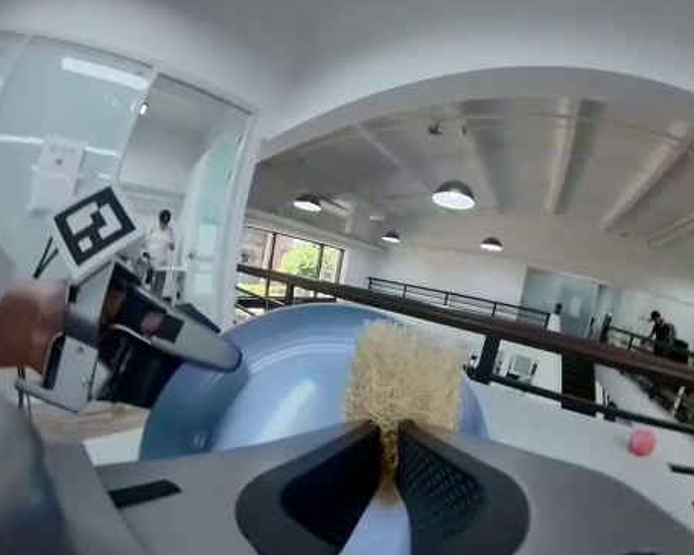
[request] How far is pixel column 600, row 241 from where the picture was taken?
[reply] It's about 3.635 m away.
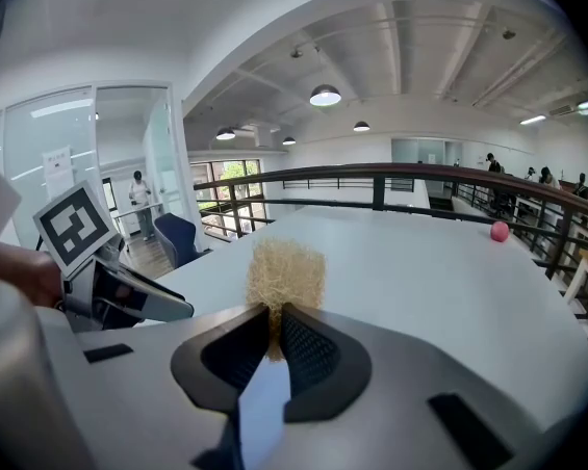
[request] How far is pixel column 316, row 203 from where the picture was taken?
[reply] It's about 1.042 m away.
